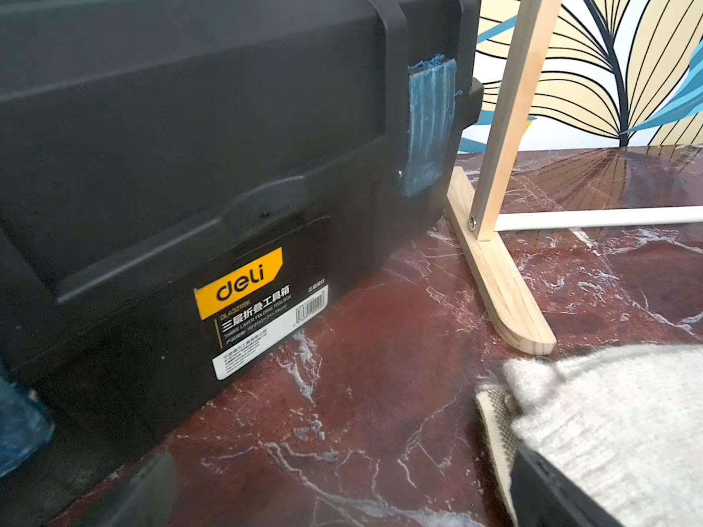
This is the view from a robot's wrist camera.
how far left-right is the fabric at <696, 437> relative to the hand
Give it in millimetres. 164 mm to the right.
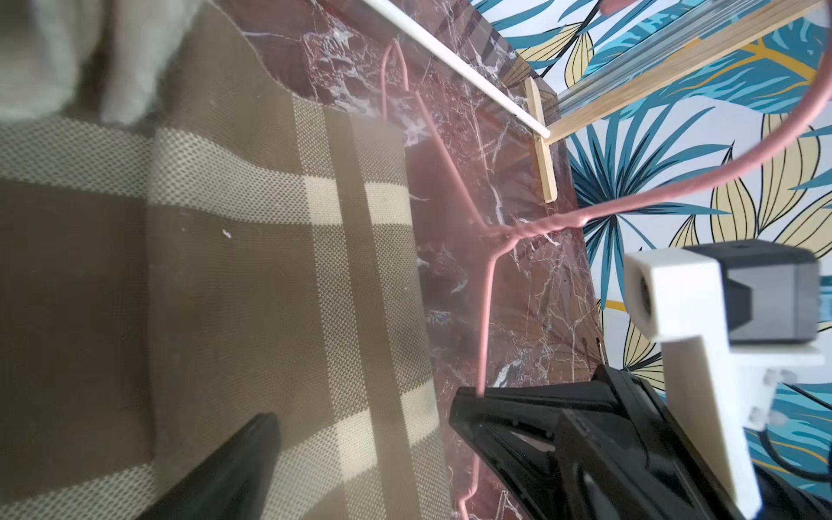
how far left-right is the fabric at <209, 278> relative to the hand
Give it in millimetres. 103 mm to the left.
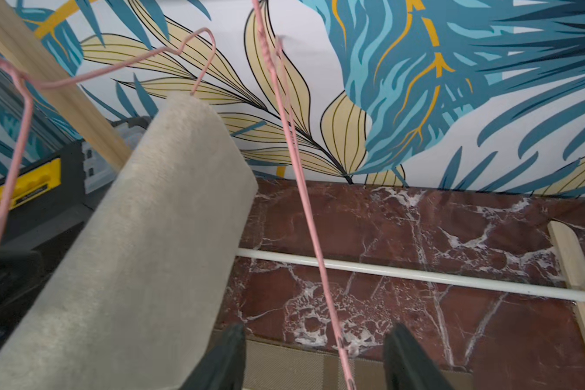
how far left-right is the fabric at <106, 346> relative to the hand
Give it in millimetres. 170 mm to the left.
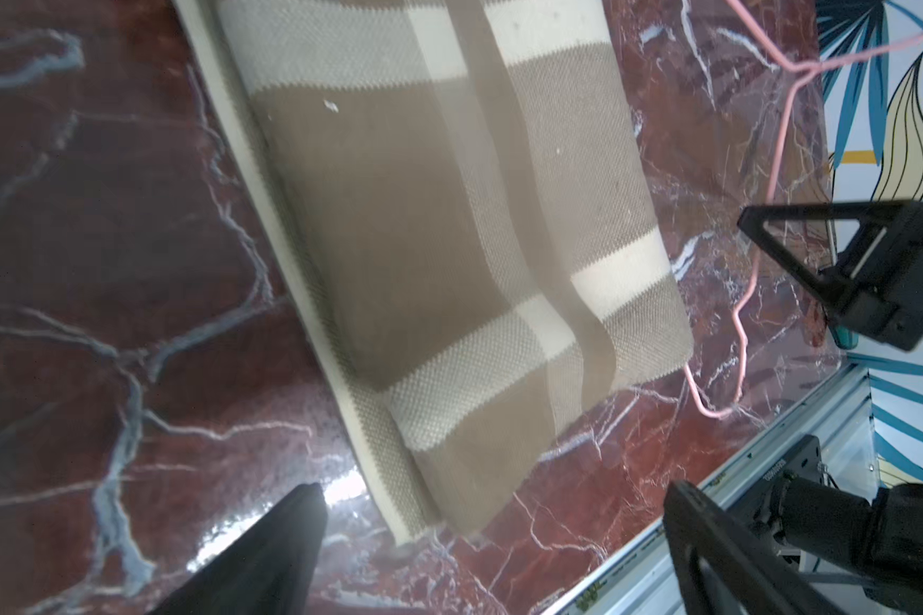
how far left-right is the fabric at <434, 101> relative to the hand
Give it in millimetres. 27 mm to the left.
